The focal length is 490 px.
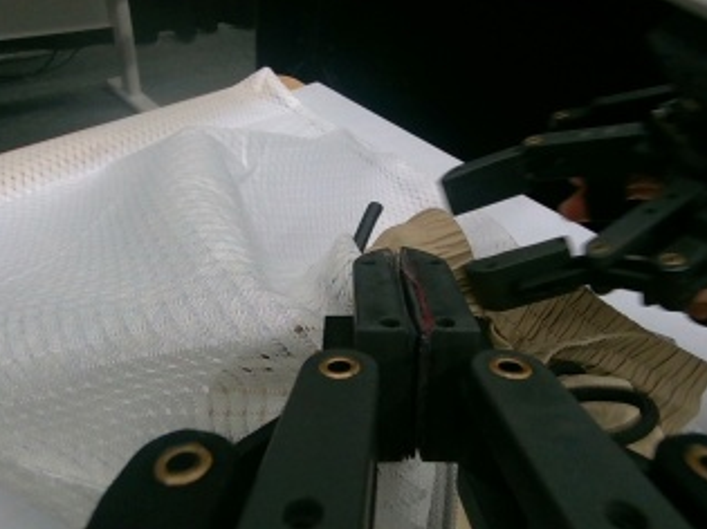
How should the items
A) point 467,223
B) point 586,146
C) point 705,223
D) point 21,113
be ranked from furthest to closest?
1. point 21,113
2. point 467,223
3. point 586,146
4. point 705,223

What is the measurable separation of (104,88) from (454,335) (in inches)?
75.33

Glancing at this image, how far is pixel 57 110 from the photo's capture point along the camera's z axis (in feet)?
5.001

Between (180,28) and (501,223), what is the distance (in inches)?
83.19

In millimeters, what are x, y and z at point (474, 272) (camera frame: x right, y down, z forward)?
(45, 3, 180)

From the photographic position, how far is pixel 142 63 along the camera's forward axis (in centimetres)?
184.1

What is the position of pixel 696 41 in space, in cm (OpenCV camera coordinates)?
(11.8, -7.7, 16.7)

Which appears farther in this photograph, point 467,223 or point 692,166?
point 467,223

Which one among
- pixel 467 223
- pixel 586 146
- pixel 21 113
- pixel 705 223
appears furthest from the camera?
pixel 21 113

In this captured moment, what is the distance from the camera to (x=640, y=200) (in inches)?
8.56

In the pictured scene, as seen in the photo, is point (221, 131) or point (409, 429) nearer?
point (409, 429)

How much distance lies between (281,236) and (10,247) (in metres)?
0.167

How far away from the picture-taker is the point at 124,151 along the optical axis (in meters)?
0.382

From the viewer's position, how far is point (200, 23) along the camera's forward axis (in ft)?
6.947

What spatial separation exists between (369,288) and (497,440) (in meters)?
0.042

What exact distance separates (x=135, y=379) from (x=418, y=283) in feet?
0.495

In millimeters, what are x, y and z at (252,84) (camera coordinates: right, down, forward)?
(-99, -177, 474)

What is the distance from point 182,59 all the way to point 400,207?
1.852m

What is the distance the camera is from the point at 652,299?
16.6 cm

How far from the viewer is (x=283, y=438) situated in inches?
2.26

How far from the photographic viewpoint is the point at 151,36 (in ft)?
6.501

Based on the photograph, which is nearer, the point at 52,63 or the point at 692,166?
the point at 692,166

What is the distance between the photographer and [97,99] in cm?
161.3
